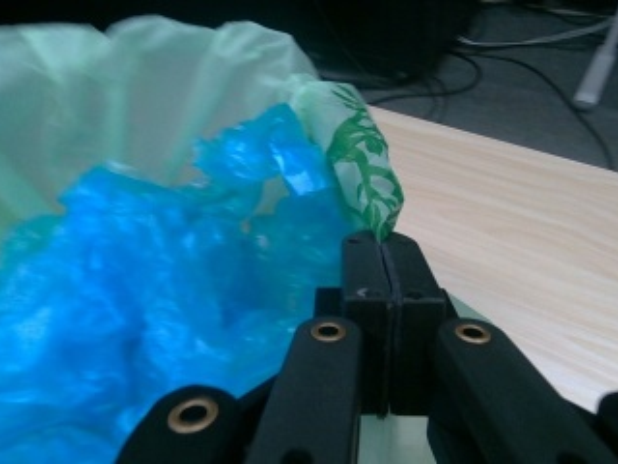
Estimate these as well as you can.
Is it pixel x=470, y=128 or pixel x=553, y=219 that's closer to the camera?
pixel x=553, y=219
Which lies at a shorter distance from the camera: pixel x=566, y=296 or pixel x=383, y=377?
pixel x=383, y=377
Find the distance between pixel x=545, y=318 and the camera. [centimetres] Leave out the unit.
28.1
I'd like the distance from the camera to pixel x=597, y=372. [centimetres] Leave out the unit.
25.3
